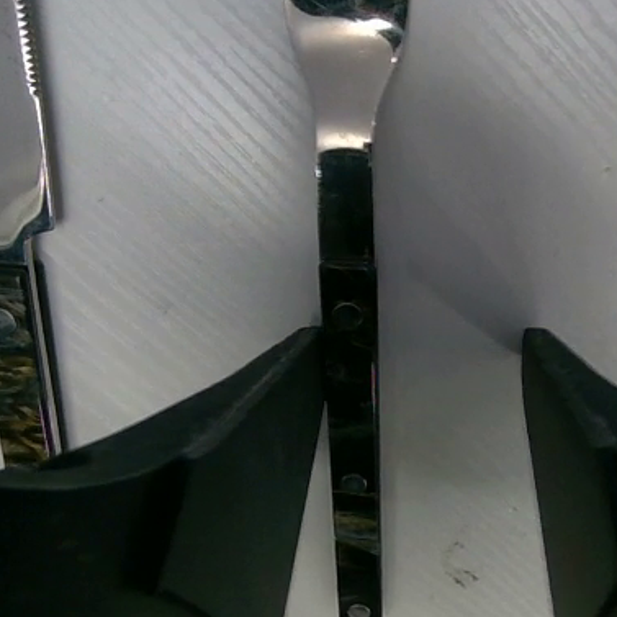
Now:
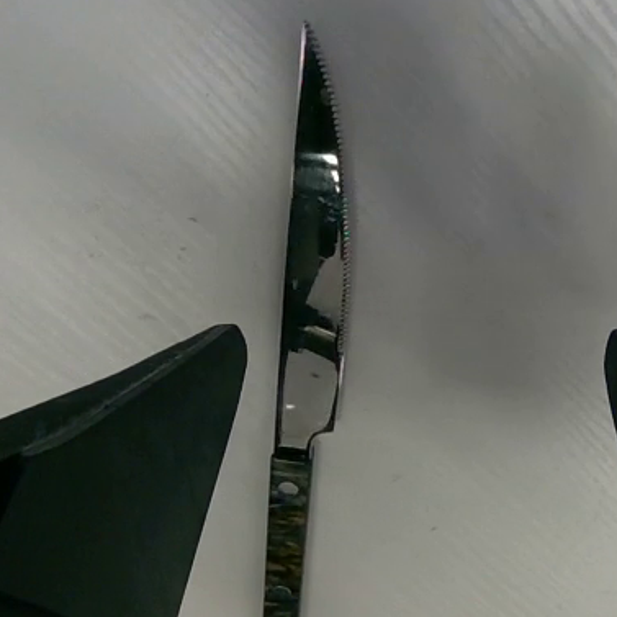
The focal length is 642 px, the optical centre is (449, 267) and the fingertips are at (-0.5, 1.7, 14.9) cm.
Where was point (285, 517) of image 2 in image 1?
[8, 364]
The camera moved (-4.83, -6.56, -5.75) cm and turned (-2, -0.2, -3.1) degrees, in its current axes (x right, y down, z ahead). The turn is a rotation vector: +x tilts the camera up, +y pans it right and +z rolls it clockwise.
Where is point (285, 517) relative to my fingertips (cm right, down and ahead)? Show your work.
Match in image 1: (8, 364)
Lens distortion: small
Corrected for the turn = (8, 364) rotated by (2, 0.2, 3.1) degrees = (9, 317)
Disparity in x = 9 - 285 = -276 px
Pixels from centre = 9 - 449 = -440 px
Depth = (focal length * move right - pixels from centre * move ahead) / disparity = (642 * (-4.83) - (-440) * (-5.75)) / (-276) = (-3100.86 - 2530) / (-276) = -5630.86 / (-276) = 20.4 cm
Right of the camera = (x - centre x) * depth / focal length = (285 - 449) * 20.4 / 642 = -5.2 cm
Down from the camera = (y - centre y) * depth / focal length = (517 - 267) * 20.4 / 642 = 7.9 cm
From the fingertips = (right, down, depth) - fingertips = (-5.2, 7.9, 20.4) - (-0.5, 1.7, 14.9) = (-4.7, 6.2, 5.5) cm
Between the fingers? no
